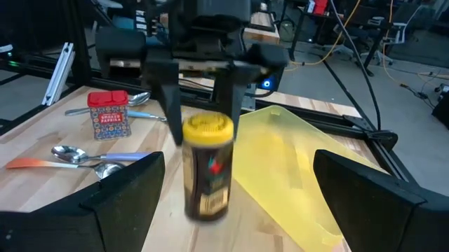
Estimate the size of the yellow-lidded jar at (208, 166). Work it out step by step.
True size ≈ 11.1 cm
Edge pixels: (208, 112), (208, 220)
Apparent size = 220 - 112 = 108 px
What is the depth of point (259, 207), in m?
0.35
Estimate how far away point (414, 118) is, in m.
2.76
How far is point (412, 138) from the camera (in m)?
2.35
